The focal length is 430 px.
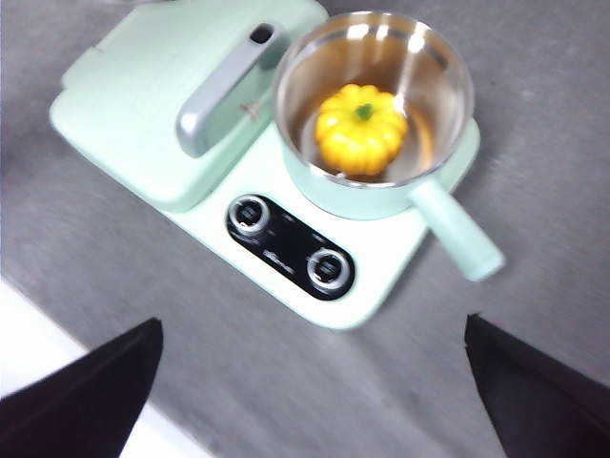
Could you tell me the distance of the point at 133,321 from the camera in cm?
42.6

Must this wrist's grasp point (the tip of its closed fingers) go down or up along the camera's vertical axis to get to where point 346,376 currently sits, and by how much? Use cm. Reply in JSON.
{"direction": "down", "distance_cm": 11.0}

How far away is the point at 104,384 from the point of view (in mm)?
94

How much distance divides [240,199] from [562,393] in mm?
328

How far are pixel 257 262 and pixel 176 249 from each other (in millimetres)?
114

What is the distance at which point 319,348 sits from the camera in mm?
412

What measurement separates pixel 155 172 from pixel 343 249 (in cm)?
18.0

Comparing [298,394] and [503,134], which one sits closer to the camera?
[298,394]

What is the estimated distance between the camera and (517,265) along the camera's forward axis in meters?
0.432

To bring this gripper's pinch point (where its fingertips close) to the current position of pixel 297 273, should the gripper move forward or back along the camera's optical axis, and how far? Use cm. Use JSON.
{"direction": "forward", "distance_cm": 25.5}

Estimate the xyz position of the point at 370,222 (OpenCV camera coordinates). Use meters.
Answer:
(0.053, -0.005, 0.393)

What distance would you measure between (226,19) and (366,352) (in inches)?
13.82

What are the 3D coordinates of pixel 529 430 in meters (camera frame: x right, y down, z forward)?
(0.046, 0.043, 0.091)

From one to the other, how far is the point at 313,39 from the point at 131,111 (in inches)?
7.16

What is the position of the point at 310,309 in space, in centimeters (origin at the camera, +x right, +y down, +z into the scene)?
(-0.2, 7.0, 37.0)

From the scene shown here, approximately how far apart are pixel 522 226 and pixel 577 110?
0.159 meters

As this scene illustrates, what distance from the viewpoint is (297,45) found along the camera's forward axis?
342 mm

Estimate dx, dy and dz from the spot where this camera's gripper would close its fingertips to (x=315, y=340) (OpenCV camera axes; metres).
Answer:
(0.001, 0.079, 0.292)

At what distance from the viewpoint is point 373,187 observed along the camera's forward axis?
1.031 ft

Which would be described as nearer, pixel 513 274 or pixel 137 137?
pixel 137 137

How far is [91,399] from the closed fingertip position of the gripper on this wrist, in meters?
0.058

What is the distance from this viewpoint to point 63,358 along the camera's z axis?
0.417 meters

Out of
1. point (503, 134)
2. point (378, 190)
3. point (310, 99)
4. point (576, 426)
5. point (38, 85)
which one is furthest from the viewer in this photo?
point (38, 85)

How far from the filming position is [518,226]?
17.52 inches

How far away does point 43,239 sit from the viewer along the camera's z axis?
457mm

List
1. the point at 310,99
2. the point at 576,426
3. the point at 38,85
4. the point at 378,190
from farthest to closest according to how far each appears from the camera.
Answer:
the point at 38,85, the point at 310,99, the point at 378,190, the point at 576,426

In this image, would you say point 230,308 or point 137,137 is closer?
point 137,137
